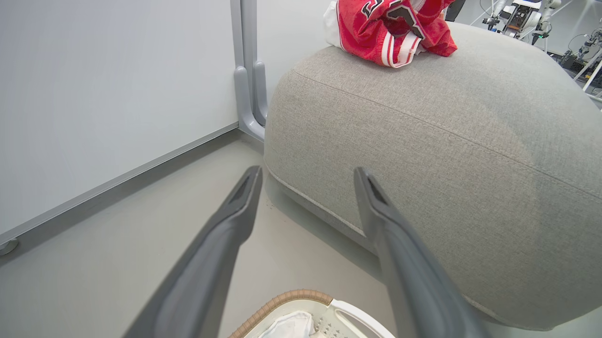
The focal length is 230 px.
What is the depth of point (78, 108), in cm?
37.4
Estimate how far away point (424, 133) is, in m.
0.283
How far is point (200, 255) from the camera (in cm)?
6.2
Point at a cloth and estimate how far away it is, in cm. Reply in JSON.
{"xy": [381, 29], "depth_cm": 32.6}
